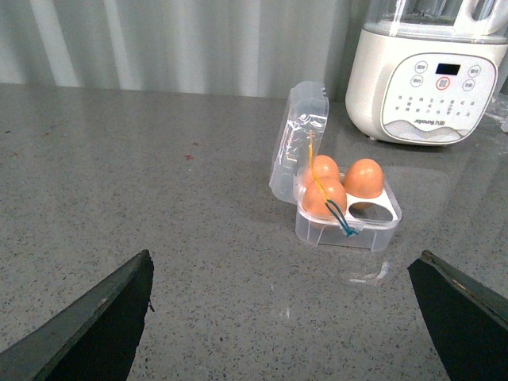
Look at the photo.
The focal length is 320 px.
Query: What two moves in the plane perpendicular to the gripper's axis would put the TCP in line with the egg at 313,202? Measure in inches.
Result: right 1.9 and down 3.4
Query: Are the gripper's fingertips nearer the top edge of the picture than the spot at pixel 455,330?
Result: yes
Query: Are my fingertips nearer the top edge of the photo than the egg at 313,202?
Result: no
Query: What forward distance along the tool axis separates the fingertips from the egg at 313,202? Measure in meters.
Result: 0.179
